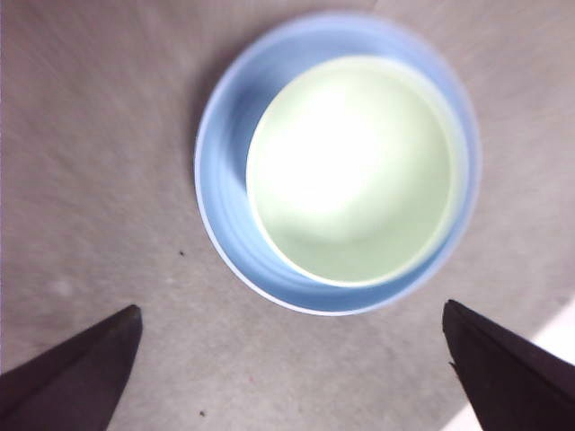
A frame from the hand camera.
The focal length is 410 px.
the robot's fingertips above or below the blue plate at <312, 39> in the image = Below
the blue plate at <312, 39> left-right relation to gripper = Right
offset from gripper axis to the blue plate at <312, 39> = Right by 11 millimeters, up by 86 millimeters
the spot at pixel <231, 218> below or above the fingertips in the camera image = Above
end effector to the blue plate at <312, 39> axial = 195 millimeters
